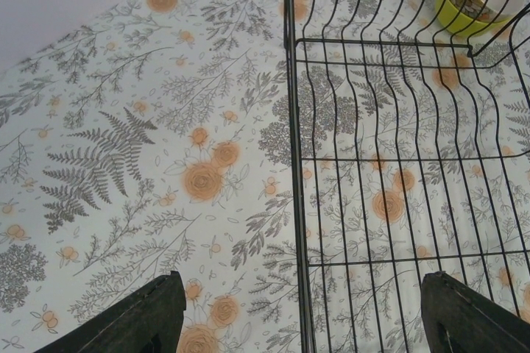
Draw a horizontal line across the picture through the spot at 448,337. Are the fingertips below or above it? above
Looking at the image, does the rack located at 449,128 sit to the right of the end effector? yes
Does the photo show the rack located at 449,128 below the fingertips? no
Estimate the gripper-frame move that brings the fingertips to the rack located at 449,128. 20.1 cm right; 5.2 cm down; 34.7 cm forward
